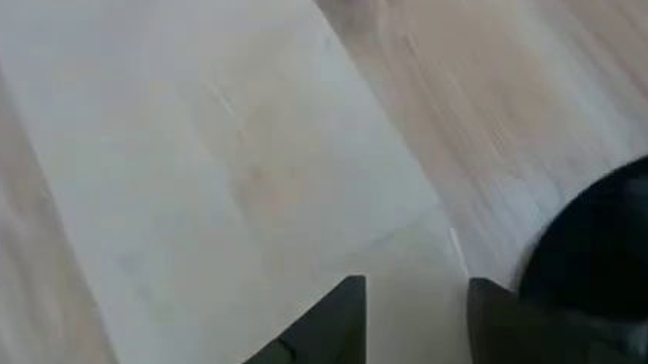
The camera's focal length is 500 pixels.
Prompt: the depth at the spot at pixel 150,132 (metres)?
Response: 0.140

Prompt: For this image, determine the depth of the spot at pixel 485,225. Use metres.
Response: 0.112

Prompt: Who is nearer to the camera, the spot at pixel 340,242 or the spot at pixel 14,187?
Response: spot at pixel 340,242

